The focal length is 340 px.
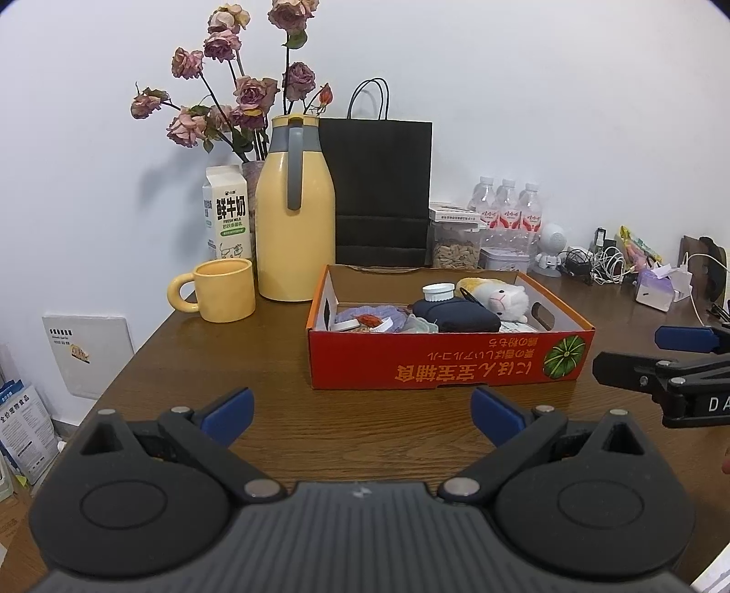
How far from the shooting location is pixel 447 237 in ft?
2.23

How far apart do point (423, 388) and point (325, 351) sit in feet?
0.37

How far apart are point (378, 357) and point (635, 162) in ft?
3.44

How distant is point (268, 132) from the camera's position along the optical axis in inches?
24.00

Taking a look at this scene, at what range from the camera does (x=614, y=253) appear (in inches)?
29.83

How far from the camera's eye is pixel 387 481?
24.2cm

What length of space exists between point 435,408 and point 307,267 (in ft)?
1.07

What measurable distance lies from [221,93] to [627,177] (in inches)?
45.32

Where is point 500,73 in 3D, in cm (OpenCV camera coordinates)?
(34.1, -57.3, 64.9)

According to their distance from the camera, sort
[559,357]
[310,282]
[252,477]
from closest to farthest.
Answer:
1. [252,477]
2. [559,357]
3. [310,282]

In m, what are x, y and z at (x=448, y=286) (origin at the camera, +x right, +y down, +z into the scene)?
(0.110, -0.024, 0.427)

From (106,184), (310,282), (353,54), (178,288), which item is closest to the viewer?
(178,288)

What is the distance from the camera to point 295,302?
568 mm

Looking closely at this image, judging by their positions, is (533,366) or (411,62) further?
(411,62)

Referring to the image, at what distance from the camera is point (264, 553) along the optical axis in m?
0.04

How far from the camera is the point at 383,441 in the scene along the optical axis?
28.4 cm

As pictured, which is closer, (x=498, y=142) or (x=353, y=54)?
(x=353, y=54)

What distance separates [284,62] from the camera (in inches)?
24.40

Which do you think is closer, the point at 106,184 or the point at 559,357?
the point at 559,357

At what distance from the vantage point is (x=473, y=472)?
0.06 meters

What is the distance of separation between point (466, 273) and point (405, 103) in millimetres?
438

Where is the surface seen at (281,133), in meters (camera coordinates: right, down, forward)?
(-0.130, -0.274, 0.485)

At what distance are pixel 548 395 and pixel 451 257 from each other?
410 millimetres
